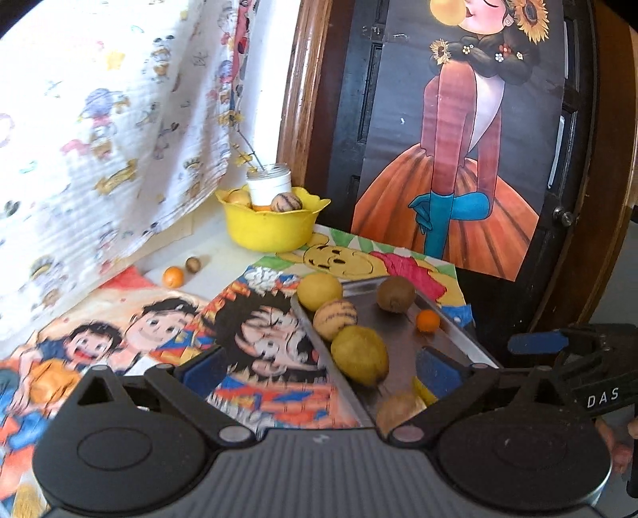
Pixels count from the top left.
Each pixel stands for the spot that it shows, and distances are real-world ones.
The distance from the spot at pixel (258, 391) to the spot at pixel (436, 115) is 82 centimetres.
The distance from the spot at pixel (74, 209) to the spot at pixel (231, 30) is 42 centimetres.
The distance from the spot at pixel (198, 419) to the spot at pixel (409, 93) is 89 centimetres.
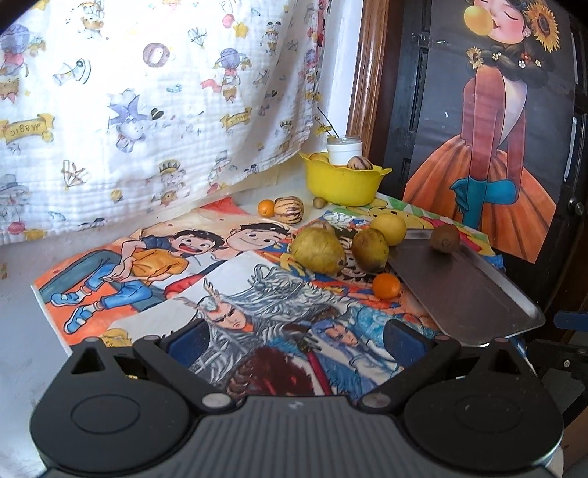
The distance from the spot at pixel (226, 83) to the spot at pixel (151, 71) is 13 centimetres.
The distance from the spot at pixel (395, 59) to the spot at pixel (114, 155) is 92 centimetres.
The distance from the spot at pixel (286, 169) to the spot at pixel (248, 261) is 39 centimetres.
